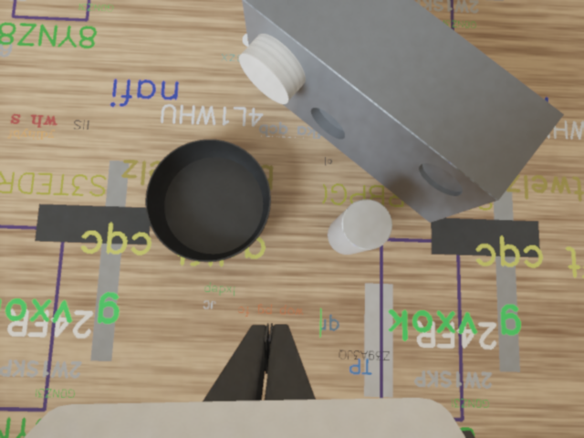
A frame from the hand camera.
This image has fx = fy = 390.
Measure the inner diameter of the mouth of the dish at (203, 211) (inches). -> 3.3
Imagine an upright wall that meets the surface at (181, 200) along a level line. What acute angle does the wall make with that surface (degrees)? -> 90
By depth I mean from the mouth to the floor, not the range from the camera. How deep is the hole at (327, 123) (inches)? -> 0.3
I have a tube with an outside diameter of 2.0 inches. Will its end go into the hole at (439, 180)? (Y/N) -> N
